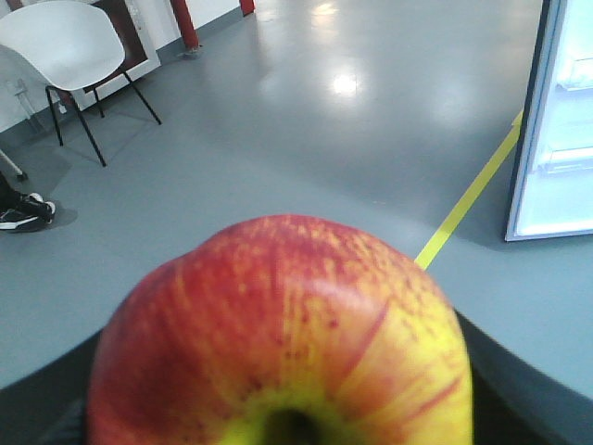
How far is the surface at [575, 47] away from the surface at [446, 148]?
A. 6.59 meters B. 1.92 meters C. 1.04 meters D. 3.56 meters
C
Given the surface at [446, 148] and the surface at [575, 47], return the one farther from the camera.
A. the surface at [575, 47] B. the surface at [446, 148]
B
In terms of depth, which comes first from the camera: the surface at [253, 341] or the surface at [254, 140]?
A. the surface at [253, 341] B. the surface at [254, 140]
A
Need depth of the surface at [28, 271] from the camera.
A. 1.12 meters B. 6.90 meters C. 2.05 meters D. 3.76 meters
C
